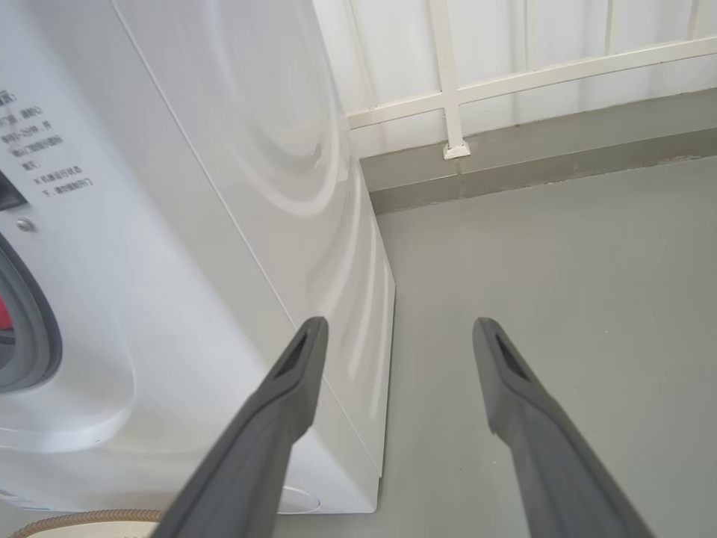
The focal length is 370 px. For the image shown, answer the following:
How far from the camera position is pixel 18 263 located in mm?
243

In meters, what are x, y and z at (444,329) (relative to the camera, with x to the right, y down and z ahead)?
(0.152, 0.109, 0.640)

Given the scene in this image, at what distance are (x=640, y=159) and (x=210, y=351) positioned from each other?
101.8cm

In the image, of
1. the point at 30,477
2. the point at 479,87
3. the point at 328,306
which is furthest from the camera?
the point at 479,87

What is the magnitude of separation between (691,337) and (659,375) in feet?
0.293

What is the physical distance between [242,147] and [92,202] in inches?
4.18

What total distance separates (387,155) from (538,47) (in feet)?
1.578

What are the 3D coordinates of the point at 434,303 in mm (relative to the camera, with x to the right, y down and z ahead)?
(146, 68, 693)

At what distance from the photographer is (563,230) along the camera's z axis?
74.2cm

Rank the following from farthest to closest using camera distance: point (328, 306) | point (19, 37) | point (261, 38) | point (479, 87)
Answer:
point (479, 87) > point (328, 306) > point (261, 38) > point (19, 37)

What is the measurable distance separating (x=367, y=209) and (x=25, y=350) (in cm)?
44.0

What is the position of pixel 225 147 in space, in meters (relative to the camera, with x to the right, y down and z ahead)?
(-0.085, -0.078, 0.241)

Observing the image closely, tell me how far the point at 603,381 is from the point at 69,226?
1.947 feet

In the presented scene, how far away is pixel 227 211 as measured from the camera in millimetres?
236

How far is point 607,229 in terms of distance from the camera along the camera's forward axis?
70.5cm

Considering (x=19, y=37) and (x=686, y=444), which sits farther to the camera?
(x=686, y=444)

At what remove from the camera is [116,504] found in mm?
487

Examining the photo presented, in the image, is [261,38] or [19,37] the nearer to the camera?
[19,37]

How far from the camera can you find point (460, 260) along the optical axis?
76.5cm

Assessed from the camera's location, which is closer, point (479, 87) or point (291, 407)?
point (291, 407)

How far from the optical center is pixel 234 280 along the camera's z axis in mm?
234

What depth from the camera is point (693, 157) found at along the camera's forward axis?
79.1 centimetres

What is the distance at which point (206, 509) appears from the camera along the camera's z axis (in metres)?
0.057
